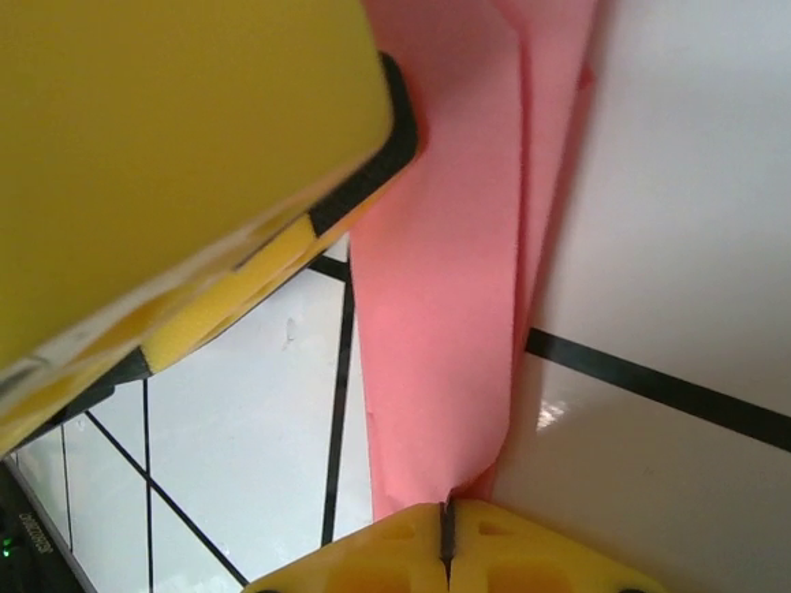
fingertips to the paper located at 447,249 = left 0 in, then up 2 in, then forward 1 in
